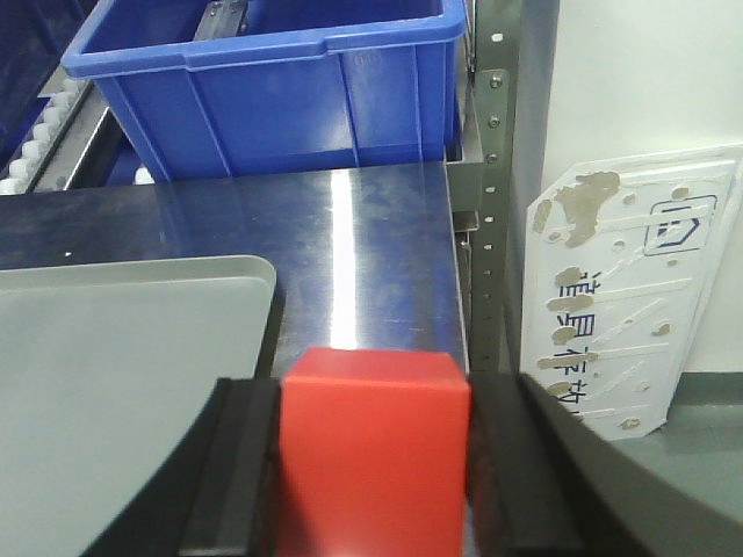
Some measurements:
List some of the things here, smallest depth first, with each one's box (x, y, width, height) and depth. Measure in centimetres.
gray tray: [0, 256, 275, 301], 41.3 cm
blue plastic bin: [63, 0, 403, 181], 51.0 cm
white panel: [542, 0, 201, 371], 72.7 cm
white panel: [521, 145, 222, 295], 90.3 cm

